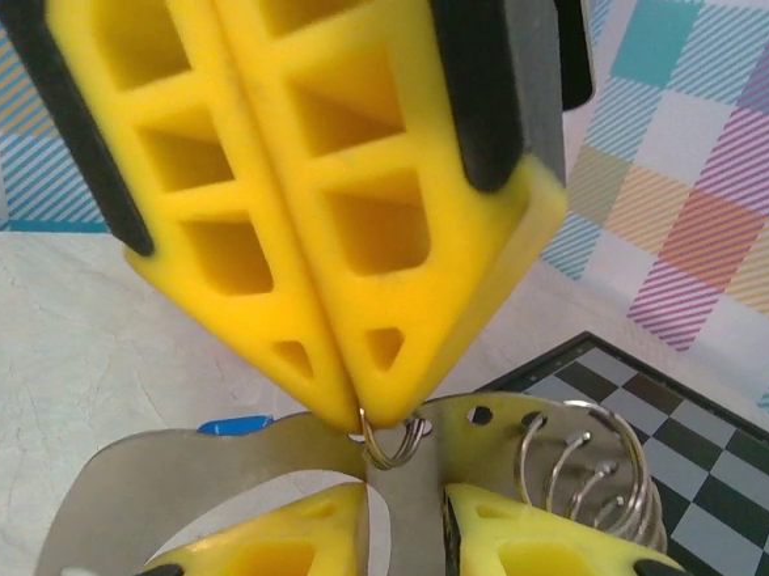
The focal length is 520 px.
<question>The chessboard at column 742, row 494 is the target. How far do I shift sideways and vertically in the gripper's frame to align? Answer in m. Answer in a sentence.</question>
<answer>In gripper coordinates, pointing the fingers straight at the chessboard at column 742, row 494 calls for a shift of 0.212 meters right and 0.169 meters down.</answer>
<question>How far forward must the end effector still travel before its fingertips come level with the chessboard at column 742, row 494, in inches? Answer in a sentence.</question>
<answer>To be level with the chessboard at column 742, row 494, the gripper must still advance 6.7 inches.</answer>
